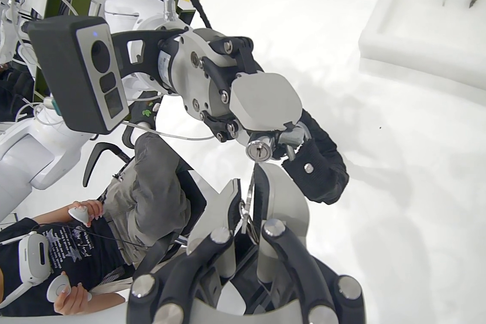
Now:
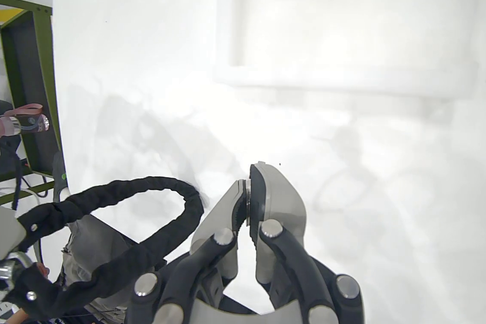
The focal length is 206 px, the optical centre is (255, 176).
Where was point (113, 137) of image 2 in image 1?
hidden
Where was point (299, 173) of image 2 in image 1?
[393, 139]
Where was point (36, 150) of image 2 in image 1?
hidden
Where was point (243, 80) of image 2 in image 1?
[384, 46]
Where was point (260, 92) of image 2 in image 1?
[382, 67]
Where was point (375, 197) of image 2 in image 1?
[458, 174]
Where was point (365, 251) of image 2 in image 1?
[432, 224]
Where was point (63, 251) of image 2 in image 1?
[114, 176]
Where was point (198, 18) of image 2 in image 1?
[349, 2]
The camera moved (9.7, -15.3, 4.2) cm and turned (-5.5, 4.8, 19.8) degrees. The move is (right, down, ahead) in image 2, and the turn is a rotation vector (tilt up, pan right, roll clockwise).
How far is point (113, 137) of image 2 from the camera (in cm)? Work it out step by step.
In image 1: hidden, so can't triangulate
Depth ~ 40.2 cm
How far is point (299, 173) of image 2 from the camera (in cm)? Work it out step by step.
In image 1: (393, 139)
Lens distortion: too large to triangulate
Depth ~ 28.3 cm
